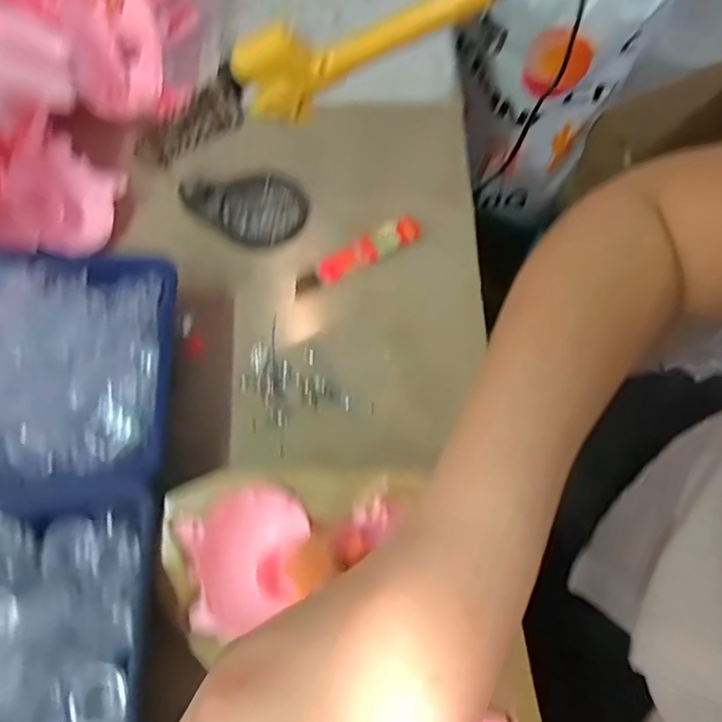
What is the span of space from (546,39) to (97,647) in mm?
705

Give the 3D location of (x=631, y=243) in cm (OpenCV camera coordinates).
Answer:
(12.4, -5.4, 24.6)

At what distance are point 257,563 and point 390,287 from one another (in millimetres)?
203

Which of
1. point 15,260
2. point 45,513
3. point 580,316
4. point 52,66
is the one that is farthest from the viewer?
point 52,66

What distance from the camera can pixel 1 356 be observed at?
0.987 feet

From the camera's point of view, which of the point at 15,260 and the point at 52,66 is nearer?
the point at 15,260

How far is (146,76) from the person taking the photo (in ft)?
1.449

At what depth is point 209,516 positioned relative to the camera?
0.934 ft

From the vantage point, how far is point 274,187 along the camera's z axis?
42.8 cm

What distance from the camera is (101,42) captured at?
16.64 inches

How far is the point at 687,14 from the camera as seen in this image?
2.780 ft

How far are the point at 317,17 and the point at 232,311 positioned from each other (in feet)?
1.121

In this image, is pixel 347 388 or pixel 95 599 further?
pixel 347 388

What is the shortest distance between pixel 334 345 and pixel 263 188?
0.493 feet

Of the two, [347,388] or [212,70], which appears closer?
[347,388]

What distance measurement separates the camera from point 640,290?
0.244m

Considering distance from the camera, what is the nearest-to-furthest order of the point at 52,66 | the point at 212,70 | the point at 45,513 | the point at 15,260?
the point at 45,513, the point at 15,260, the point at 52,66, the point at 212,70

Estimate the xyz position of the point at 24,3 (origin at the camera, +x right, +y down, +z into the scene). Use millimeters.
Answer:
(-245, -260, 400)

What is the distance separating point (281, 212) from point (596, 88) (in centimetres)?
55.7

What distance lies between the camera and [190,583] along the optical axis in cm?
27.6

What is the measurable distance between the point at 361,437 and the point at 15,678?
8.16 inches

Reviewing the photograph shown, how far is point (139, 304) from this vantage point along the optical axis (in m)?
0.339

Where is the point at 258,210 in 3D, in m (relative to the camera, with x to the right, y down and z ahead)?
(-0.079, -0.116, 0.419)
